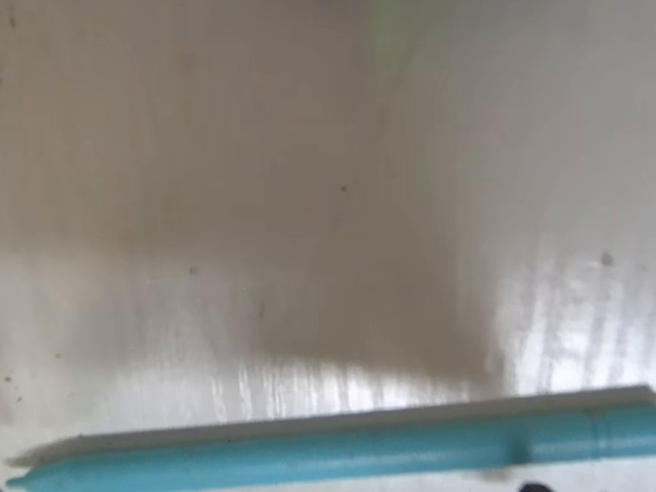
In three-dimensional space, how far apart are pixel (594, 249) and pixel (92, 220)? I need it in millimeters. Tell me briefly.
The distance separating pixel (594, 249) and pixel (92, 220) is roughly 80 millimetres.

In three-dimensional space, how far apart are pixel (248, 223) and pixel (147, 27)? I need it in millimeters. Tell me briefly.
The distance separating pixel (248, 223) and pixel (147, 27) is roughly 32 millimetres.

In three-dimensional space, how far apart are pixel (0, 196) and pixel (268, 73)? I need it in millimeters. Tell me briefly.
The distance separating pixel (0, 196) and pixel (268, 73) is roughly 49 millimetres.

